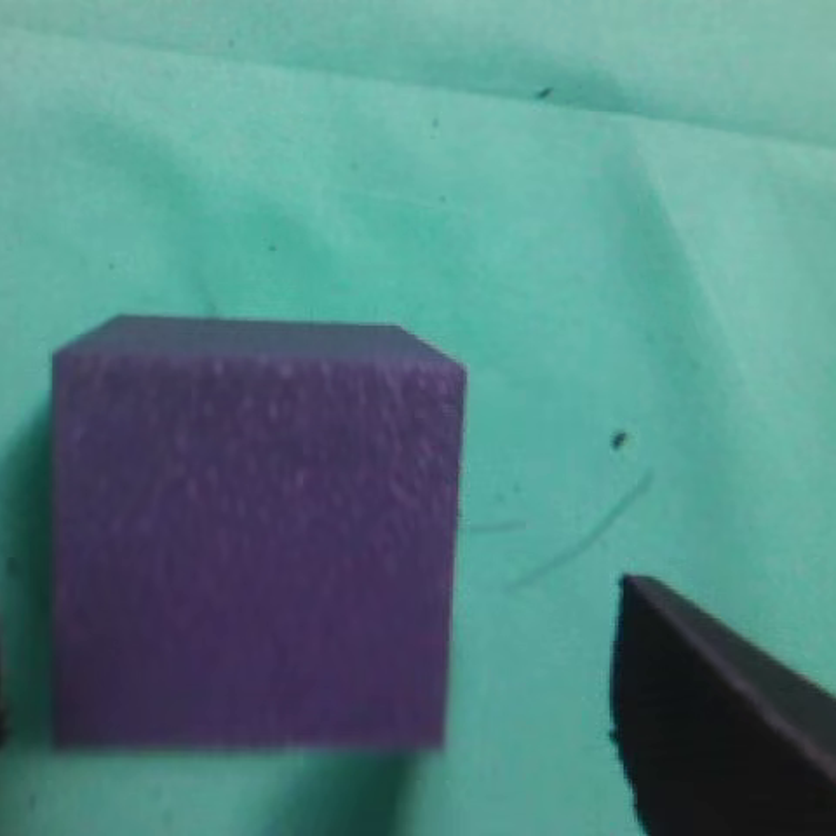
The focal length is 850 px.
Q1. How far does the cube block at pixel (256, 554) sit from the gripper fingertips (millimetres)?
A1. 6 mm.

